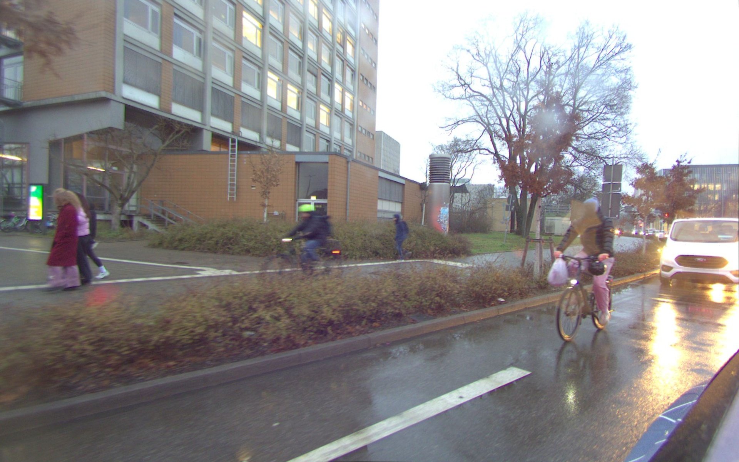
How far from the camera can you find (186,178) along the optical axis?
2434 cm

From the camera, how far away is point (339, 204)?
2216 cm

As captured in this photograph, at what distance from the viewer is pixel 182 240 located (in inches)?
608

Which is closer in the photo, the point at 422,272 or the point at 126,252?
the point at 422,272

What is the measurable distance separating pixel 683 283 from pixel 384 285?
358 inches

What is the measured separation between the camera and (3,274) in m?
8.00

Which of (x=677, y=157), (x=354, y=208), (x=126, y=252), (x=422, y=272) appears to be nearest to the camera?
(x=422, y=272)

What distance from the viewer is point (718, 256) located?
1015 cm

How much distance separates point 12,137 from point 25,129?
4.62 ft

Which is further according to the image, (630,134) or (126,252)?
(630,134)

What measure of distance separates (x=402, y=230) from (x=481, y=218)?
32350mm

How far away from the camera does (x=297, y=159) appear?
72.9ft

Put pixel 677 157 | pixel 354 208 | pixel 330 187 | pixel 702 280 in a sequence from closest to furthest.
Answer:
pixel 702 280
pixel 330 187
pixel 354 208
pixel 677 157

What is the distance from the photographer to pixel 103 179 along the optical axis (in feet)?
66.3

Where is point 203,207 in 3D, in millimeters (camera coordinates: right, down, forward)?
(-10166, -1134, 24051)

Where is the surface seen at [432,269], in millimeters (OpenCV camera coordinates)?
(1439, 874, 8119)

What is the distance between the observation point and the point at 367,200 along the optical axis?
25723 millimetres

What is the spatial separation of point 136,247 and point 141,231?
444 centimetres

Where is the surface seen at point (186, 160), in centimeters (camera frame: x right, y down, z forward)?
(-1134, -403, 2431)

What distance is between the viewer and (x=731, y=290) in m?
9.90

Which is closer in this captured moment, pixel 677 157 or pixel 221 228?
pixel 221 228

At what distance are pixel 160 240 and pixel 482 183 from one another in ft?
119

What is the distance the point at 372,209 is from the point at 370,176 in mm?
2145
